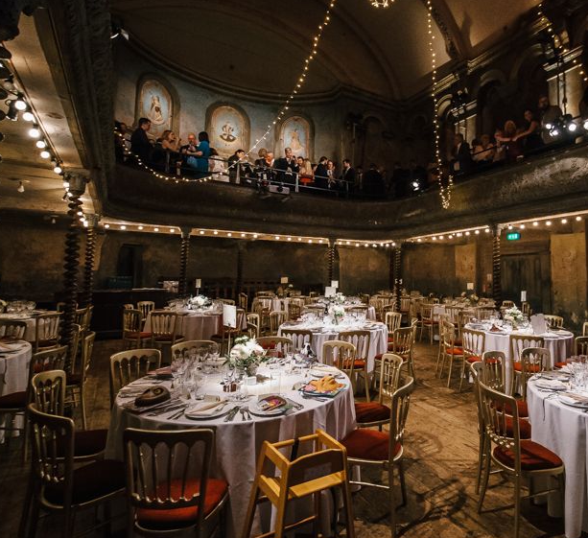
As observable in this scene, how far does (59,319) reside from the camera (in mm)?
6463

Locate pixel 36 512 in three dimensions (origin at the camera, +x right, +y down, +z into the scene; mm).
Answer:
(-1550, 1466, 2068)

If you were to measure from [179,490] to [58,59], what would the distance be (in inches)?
125

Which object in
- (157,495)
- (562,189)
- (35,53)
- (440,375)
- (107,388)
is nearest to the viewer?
(157,495)

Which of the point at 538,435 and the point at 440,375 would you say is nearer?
the point at 538,435

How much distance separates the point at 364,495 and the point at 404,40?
17.2m

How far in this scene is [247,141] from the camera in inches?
606

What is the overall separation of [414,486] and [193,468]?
2082 millimetres

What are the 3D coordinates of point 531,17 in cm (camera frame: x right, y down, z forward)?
(755, -802, 1178)

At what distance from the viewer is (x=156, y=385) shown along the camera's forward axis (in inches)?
113

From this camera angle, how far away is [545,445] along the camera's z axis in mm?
2893

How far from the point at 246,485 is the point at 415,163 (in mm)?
16289

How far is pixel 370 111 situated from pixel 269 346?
14075 mm

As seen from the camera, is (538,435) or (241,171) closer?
(538,435)

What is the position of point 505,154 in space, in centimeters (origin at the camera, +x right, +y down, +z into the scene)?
(609, -331, 1068)

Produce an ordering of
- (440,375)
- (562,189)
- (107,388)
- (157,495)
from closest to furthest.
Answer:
(157,495) → (107,388) → (440,375) → (562,189)

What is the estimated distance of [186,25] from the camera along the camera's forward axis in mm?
13102

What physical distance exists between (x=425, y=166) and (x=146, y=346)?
14312 mm

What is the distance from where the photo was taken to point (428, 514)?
284 centimetres

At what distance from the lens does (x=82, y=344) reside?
14.6 feet

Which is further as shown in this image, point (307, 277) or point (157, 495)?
point (307, 277)

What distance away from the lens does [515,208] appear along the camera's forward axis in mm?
9498

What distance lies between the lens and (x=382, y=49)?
52.2ft
